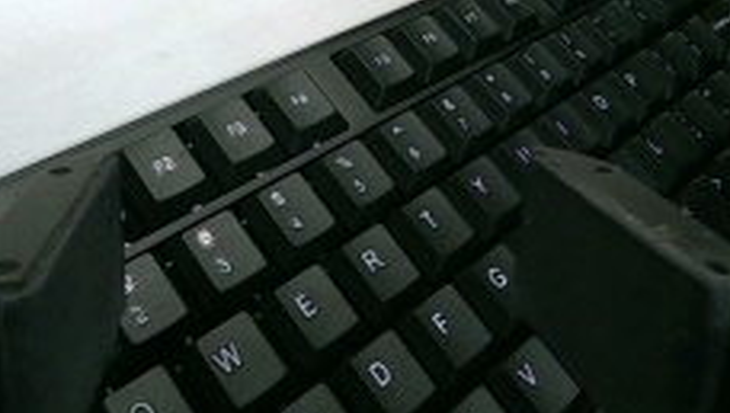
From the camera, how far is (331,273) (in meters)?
0.15

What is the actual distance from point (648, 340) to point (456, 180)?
0.09m

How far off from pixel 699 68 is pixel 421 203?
0.13 metres

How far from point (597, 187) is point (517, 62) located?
0.378 ft

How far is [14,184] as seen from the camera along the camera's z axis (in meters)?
0.11

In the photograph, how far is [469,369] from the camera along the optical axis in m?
0.15

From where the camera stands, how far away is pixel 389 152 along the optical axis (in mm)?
167

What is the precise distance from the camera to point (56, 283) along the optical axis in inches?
2.71

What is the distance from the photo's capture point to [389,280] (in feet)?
0.49

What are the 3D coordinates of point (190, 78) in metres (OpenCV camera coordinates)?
(-0.047, -0.034, 0.180)

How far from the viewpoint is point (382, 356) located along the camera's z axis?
14.0 cm

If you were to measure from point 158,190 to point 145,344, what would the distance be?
0.03 meters

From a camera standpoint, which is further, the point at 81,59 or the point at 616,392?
the point at 81,59

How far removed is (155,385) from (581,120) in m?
0.14

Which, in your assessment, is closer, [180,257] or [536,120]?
[180,257]

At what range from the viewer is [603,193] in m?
0.09

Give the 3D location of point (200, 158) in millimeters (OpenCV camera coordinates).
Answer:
(-36, -10, 148)

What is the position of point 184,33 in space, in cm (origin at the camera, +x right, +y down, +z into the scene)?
(-5.0, -4.8, 18.6)

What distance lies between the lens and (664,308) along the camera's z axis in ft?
0.26

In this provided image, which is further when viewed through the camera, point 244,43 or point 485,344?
point 244,43

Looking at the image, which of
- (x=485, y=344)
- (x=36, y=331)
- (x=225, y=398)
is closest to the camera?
(x=36, y=331)

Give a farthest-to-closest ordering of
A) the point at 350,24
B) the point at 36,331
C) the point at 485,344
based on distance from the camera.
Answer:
the point at 350,24 > the point at 485,344 > the point at 36,331

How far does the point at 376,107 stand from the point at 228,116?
41 millimetres
